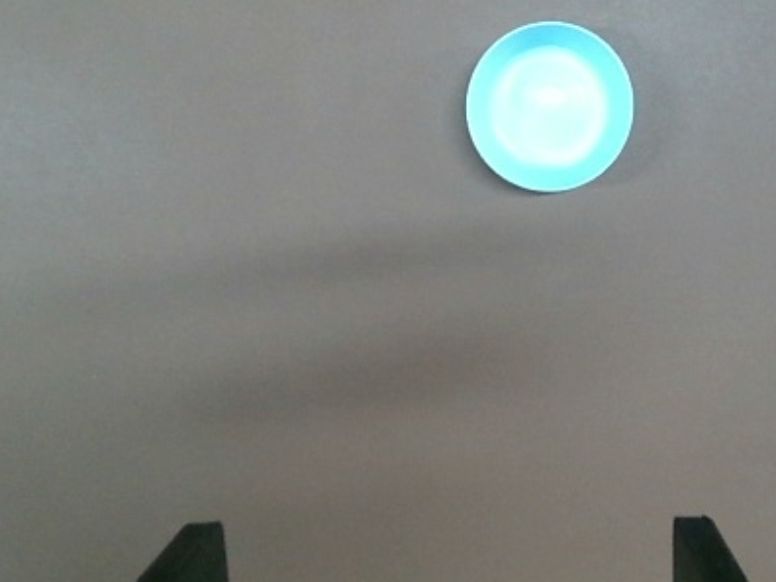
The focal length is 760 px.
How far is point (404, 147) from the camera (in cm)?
59.9
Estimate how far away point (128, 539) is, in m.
0.668
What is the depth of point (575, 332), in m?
0.619
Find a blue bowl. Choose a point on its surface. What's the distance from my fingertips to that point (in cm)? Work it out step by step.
Where the fingertips would meet: at (450, 531), depth ≈ 16.4 cm
Blue bowl: at (551, 106), depth ≈ 58.4 cm
Forward = object depth − fingertip depth = 58.4 − 16.4 = 42.0 cm
Right of the fingertips ≈ 5.0 cm
Down from the fingertips ≈ -17.4 cm
Total distance = √(forward² + right² + down²) = √(42.0² + 5.0² + (-17.4)²) = 45.7 cm
